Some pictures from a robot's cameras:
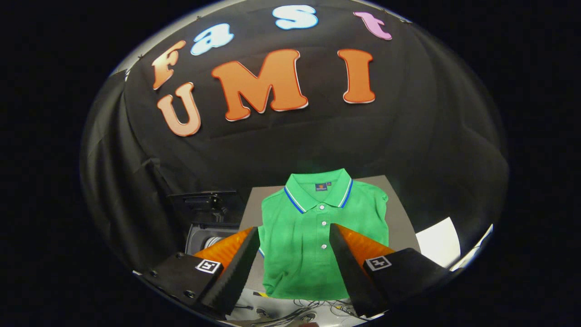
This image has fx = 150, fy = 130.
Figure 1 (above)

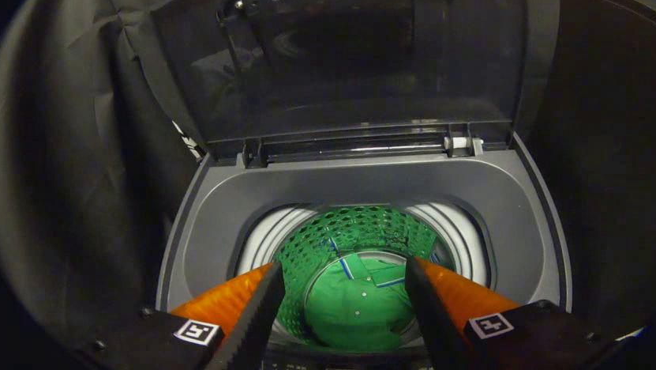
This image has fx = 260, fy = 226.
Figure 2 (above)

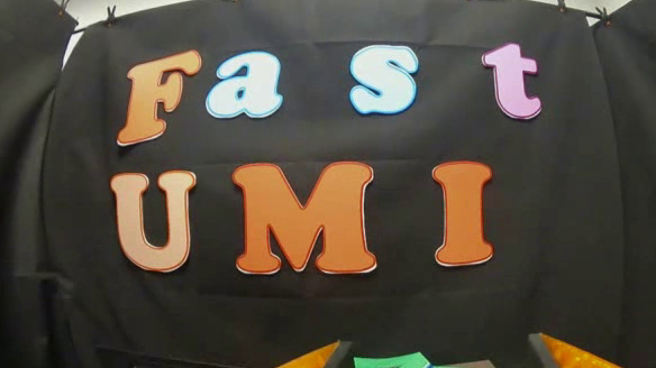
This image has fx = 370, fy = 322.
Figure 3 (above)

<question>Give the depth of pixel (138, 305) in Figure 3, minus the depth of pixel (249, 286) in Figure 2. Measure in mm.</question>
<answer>871mm</answer>
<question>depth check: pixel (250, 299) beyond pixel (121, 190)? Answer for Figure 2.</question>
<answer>No</answer>
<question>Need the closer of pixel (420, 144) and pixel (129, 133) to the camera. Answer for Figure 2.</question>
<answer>Pixel (420, 144)</answer>
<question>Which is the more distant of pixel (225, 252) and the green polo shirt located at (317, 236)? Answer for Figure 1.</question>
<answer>The green polo shirt located at (317, 236)</answer>
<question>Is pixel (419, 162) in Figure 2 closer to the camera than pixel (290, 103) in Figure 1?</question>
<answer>Yes</answer>
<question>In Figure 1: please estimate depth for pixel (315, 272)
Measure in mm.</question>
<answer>205mm</answer>
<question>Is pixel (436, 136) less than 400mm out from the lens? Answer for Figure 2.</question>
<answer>Yes</answer>
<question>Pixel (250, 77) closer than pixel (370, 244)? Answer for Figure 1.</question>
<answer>No</answer>
